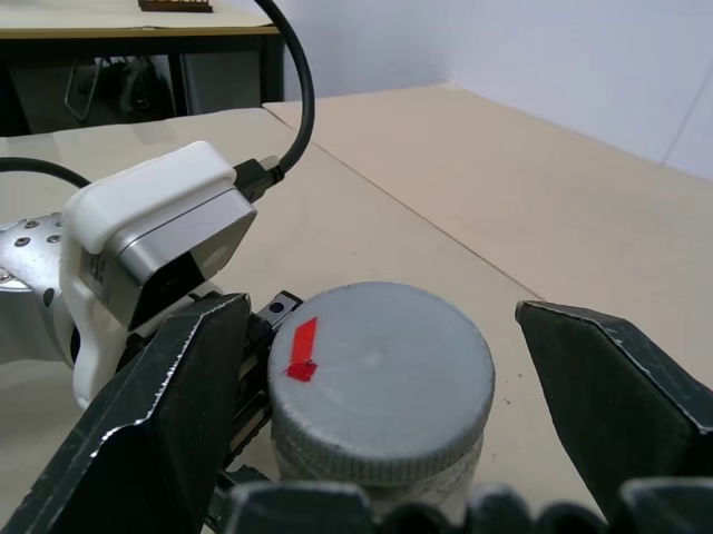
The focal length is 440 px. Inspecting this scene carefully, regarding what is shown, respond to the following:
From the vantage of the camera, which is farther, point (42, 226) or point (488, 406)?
point (42, 226)

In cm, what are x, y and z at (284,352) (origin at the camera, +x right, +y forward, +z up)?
(-1.4, 9.4, -1.9)

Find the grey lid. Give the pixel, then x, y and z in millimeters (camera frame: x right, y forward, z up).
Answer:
(378, 373), at (6, 88, -22)

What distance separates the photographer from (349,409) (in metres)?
0.083

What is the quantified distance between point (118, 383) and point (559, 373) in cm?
7.8

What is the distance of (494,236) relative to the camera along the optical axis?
39.4 cm

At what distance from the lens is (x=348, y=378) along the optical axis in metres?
0.087

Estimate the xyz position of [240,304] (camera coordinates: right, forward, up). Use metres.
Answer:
(-0.024, 0.096, -0.008)

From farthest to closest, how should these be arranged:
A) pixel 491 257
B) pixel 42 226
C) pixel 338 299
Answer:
pixel 491 257 → pixel 42 226 → pixel 338 299

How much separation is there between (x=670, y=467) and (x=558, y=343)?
0.028 m

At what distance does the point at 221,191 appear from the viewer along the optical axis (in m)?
0.126

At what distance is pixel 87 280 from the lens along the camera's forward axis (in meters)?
0.121

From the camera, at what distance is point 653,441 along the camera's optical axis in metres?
0.062

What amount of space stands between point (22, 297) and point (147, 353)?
0.436ft

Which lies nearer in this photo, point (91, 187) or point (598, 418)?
point (598, 418)

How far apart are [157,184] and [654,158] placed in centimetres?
66.3

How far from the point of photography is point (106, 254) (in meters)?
0.107

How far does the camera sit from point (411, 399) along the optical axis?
0.285 ft
